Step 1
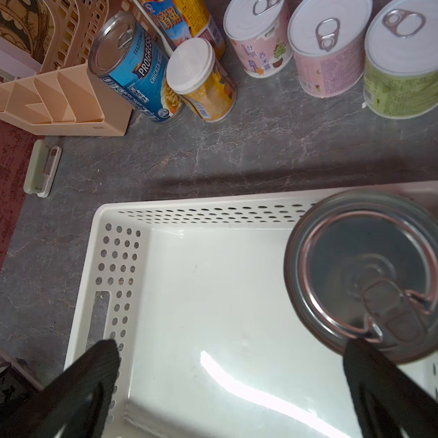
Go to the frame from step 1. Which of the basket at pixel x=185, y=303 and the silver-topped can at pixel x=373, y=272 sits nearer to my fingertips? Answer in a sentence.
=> If you compare the basket at pixel x=185, y=303 and the silver-topped can at pixel x=373, y=272, the one nearest the gripper jaws is the silver-topped can.
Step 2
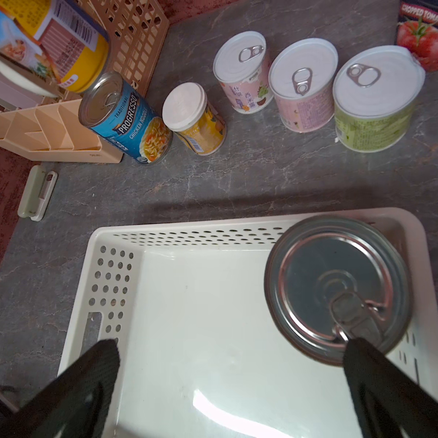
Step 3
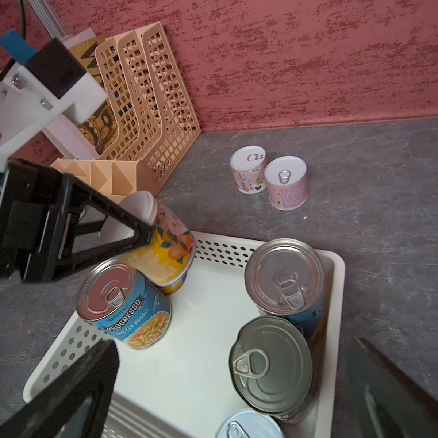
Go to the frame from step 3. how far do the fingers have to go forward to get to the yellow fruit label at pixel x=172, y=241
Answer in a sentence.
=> The fingertips would draw level with the yellow fruit label at pixel x=172, y=241 after a forward move of 6 in.
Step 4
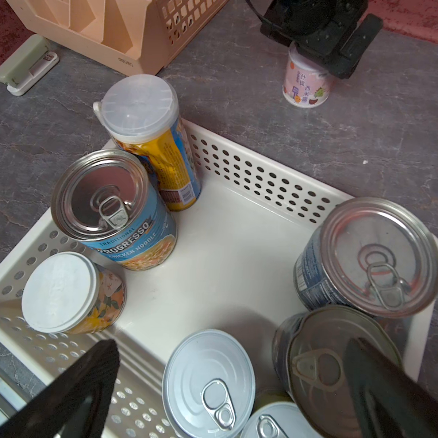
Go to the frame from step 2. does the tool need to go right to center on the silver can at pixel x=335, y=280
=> Yes.
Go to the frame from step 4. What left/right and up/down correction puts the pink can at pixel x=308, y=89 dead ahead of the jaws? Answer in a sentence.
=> The alignment correction needed for the pink can at pixel x=308, y=89 in the gripper's own frame is 5 in right and 3 in up.
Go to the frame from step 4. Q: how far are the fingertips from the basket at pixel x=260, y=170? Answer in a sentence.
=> From the fingertips, the distance to the basket at pixel x=260, y=170 comes to 8 in.
